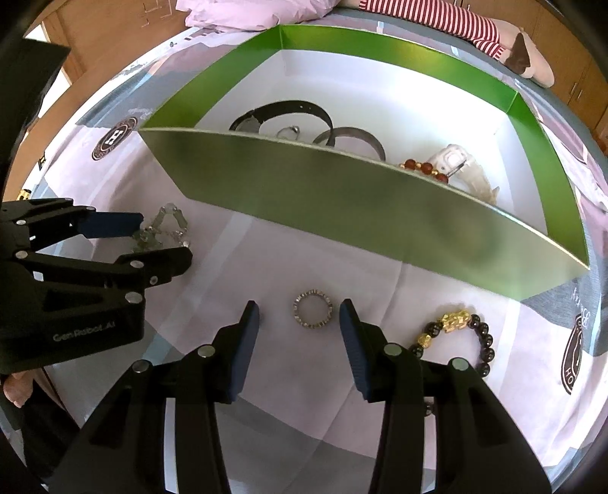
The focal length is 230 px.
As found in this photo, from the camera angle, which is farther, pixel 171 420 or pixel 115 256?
pixel 115 256

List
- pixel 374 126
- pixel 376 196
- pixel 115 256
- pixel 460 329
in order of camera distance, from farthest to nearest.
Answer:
pixel 374 126 > pixel 115 256 > pixel 460 329 > pixel 376 196

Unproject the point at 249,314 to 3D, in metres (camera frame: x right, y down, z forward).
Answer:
(-0.024, 0.031, 0.103)

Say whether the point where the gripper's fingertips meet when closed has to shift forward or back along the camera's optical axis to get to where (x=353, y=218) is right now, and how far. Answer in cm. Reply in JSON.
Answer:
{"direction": "back", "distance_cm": 2.0}

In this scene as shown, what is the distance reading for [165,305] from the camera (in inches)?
5.04

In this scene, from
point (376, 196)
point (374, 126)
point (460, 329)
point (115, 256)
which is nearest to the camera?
point (376, 196)

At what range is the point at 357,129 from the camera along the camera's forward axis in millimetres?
168

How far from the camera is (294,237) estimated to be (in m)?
0.141

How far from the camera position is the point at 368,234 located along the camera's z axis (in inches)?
4.63

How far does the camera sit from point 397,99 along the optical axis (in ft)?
0.646

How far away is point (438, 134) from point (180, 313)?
25.7cm

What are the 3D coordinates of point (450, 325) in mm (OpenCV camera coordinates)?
(85, 44, 108)

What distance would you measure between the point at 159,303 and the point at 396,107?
0.867 feet

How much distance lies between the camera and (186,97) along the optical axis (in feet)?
0.387

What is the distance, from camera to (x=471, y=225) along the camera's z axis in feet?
0.255

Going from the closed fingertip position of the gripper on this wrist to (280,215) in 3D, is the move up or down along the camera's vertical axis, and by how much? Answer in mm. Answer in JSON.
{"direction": "up", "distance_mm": 55}

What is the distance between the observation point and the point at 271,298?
0.128 meters

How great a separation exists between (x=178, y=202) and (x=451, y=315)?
199 millimetres

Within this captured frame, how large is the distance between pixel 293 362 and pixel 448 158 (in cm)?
14.8

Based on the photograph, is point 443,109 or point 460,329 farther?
point 443,109

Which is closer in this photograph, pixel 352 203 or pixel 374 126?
pixel 352 203

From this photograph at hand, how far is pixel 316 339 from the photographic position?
118 millimetres

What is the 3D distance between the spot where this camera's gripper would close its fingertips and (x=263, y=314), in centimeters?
2.2

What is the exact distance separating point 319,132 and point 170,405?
0.740 feet

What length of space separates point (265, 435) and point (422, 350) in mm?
98

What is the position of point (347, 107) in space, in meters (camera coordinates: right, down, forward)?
(0.045, -0.132, 0.191)

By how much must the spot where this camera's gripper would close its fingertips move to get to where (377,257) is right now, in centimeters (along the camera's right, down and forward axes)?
(4.5, -3.1, 0.4)
